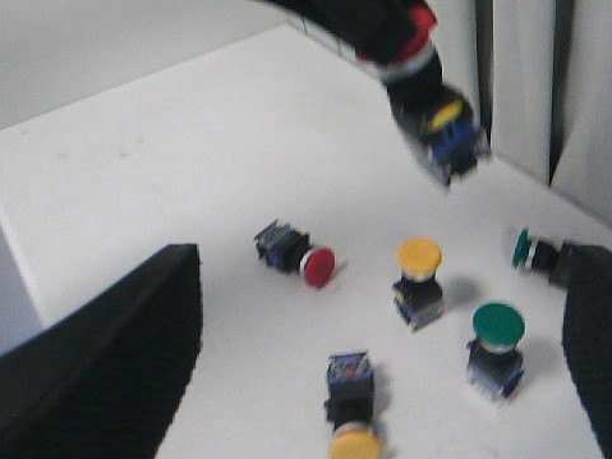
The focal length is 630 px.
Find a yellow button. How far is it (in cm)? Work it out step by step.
Pixel: (419, 255)
Endpoints: (397, 256), (441, 256)
Span in the image = 441 - 397 = 44 px
True span ~ 3.6 cm
Distance = focal length * true span / span in the image = 630 * 3.6 / 44 = 51.5 cm
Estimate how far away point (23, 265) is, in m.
0.648
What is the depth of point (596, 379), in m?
0.104
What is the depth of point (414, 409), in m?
0.497
